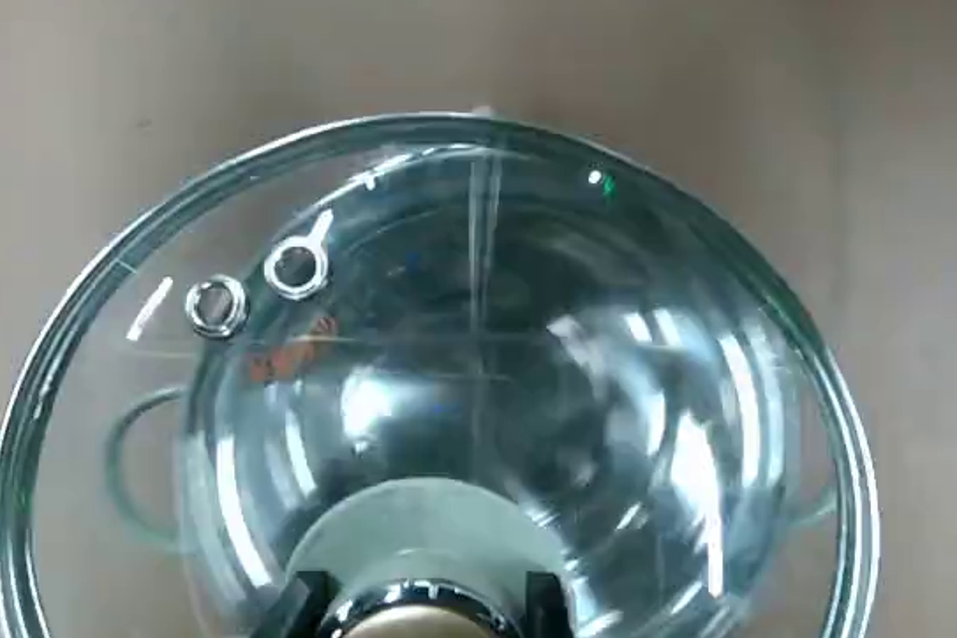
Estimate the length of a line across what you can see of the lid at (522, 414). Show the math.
True span ≈ 22.8 cm
Edges: (17, 388), (861, 433)
Span in the image = √((861 − 17)² + (433 − 388)²) = 845 px
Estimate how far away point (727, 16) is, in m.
0.370
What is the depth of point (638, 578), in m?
0.230
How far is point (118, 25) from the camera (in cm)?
35.3
